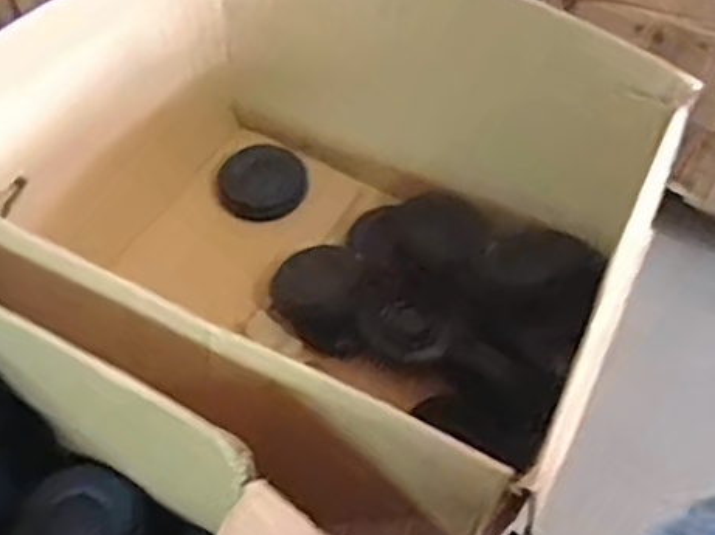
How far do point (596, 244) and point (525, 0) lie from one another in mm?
320

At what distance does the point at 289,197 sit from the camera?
1.17 m

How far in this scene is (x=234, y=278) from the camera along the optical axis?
1.15 m

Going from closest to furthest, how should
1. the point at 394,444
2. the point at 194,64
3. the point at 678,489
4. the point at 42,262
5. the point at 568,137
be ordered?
the point at 394,444
the point at 42,262
the point at 568,137
the point at 194,64
the point at 678,489

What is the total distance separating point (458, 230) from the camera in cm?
113.4

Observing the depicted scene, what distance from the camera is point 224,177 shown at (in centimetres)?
116.0

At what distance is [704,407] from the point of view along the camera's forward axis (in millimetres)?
1455

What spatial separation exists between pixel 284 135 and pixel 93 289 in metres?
0.53

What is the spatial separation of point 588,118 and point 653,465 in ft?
2.26

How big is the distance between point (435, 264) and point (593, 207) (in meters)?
0.20

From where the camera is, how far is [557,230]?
3.658ft

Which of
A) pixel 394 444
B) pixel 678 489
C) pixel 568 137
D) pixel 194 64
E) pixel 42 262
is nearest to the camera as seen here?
pixel 394 444

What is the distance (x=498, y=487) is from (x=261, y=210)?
0.60 metres

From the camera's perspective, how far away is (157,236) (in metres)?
1.15

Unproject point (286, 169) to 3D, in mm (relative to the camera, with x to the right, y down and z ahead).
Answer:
(-96, -131, 1172)

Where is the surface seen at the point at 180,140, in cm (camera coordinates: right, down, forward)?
(-23.5, -16.9, 115.5)

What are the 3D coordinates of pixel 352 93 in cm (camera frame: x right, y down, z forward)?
(-0.6, -22.1, 111.7)

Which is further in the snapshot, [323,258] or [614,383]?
[614,383]

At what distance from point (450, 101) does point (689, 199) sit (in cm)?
69.0

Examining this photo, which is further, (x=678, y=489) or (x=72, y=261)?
(x=678, y=489)

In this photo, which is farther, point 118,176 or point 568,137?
point 118,176

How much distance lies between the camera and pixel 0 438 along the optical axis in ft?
2.73

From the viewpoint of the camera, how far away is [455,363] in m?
0.98
